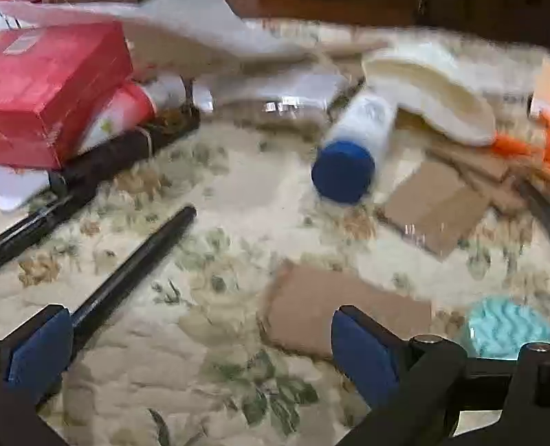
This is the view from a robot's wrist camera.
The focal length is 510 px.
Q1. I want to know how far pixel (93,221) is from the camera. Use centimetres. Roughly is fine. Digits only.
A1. 22

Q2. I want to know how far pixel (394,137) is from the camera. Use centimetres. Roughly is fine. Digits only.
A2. 31

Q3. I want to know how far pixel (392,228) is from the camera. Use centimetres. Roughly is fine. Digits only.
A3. 25

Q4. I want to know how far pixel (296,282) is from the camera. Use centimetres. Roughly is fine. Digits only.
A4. 21

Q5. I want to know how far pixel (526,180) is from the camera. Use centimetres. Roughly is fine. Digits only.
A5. 28

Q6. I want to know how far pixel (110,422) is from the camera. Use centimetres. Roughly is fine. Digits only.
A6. 15

